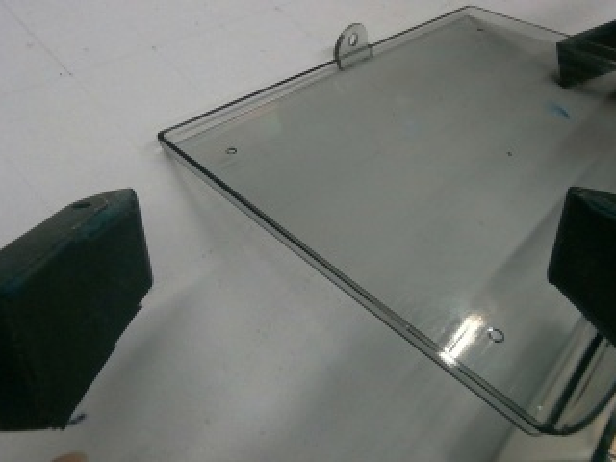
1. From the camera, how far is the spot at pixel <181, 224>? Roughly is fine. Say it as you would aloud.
twelve centimetres
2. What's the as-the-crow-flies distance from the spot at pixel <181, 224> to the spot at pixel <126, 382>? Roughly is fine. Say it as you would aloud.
four centimetres
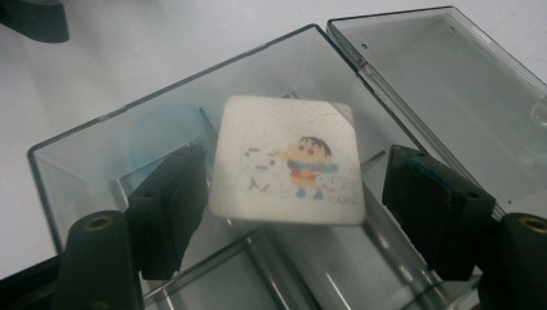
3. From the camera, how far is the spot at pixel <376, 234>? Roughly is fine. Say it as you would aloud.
thirteen centimetres
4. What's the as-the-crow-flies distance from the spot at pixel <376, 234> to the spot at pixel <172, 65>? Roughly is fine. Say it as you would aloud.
fifteen centimetres
